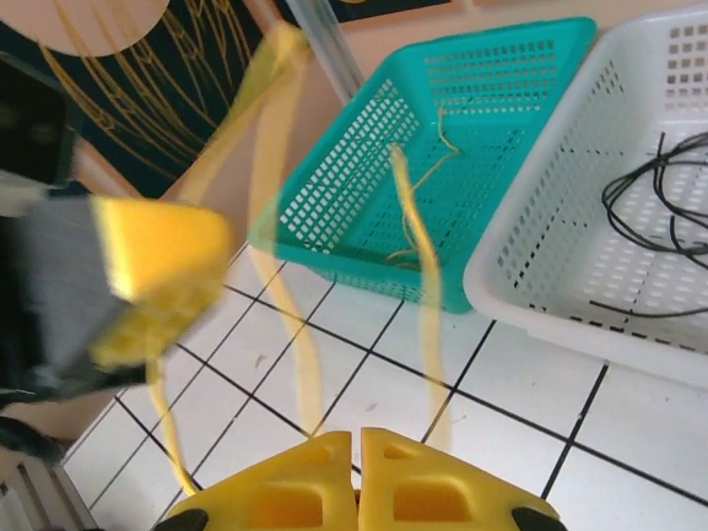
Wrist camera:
**I'd like to know which is nearer the camera: the point at (674, 443) or the point at (290, 276).**
point at (674, 443)

**I'd like to know which is nearer the camera: the point at (288, 340) or the point at (177, 130).**
point at (288, 340)

**I'd like to know which is nearer the camera: the point at (417, 95) or the point at (342, 428).**
point at (342, 428)

**What's the distance between the point at (417, 95) and the point at (304, 466)? In cm, please. A rough figure will do.**
64

**Where along the depth axis is the point at (304, 466), counting from the camera? In cm, please. A rough figure will do.**
7

**Between the point at (342, 428) and the point at (674, 443), what's the distance? In cm, please. A rough figure will do.**
25

**How far apart are the point at (290, 276) and the point at (288, 340) in real space, point to point? In cm, please. A rough figure will do.**
10

